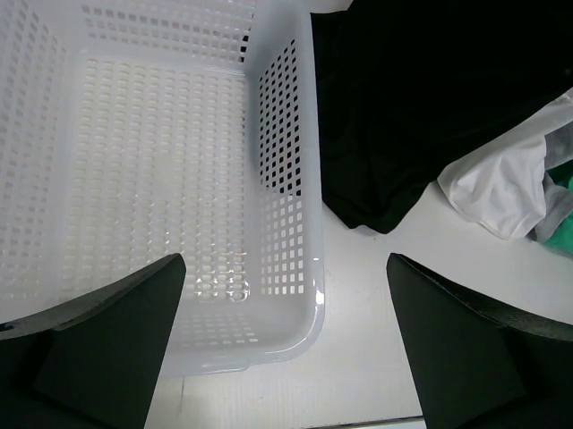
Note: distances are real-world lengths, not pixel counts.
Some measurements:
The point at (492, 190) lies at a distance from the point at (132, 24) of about 45 cm.
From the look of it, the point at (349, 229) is 42 cm from the camera.
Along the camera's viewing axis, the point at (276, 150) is 35 cm out.
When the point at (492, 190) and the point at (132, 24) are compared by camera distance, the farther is the point at (492, 190).
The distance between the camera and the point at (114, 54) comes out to 37 cm.
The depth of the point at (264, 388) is 35 cm.
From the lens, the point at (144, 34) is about 36 cm away.
